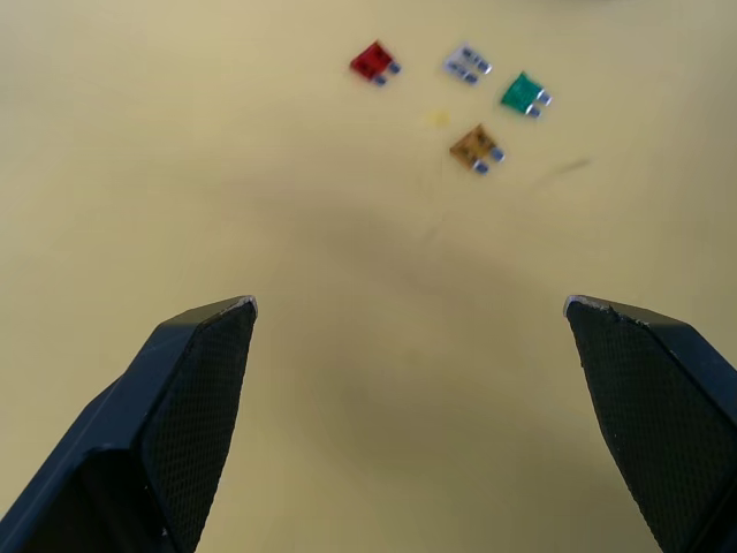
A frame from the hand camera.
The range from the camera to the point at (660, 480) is 70 mm.
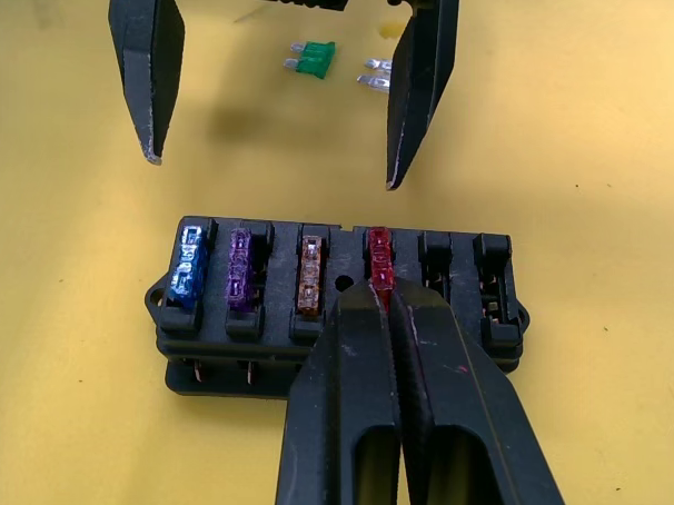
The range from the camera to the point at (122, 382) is 121 mm.
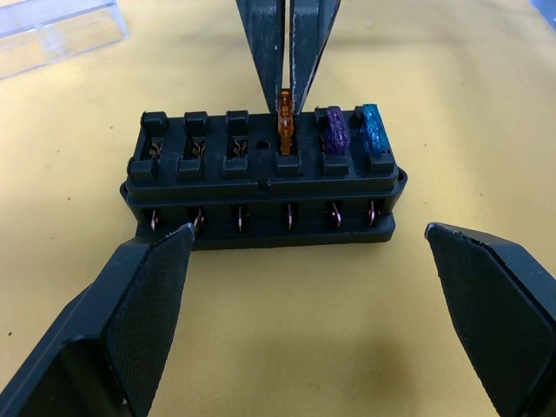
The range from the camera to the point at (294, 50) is 108 mm.
